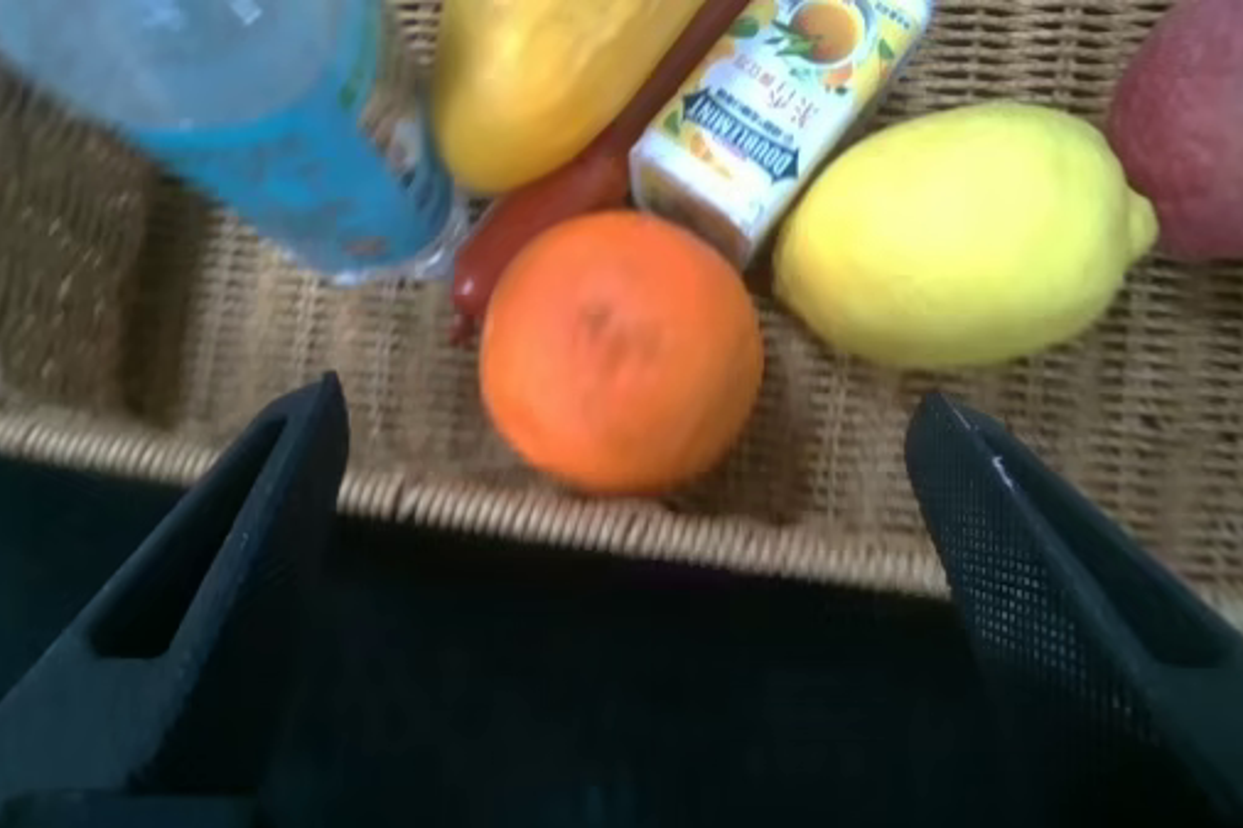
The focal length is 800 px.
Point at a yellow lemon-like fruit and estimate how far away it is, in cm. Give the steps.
Pixel: (969, 234)
Endpoints: (940, 114), (985, 361)
Apparent size = √((985 - 940)² + (361 - 114)²) = 251 px
Real size ≈ 6.0 cm
Distance from the camera = focal length × real size / apparent size = 800 × 6.0 / 251 = 19.1 cm
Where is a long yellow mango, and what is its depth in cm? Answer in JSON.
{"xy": [549, 62], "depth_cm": 18.9}
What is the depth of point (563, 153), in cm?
20.9
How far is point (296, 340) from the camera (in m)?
0.263
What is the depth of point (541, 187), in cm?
22.2
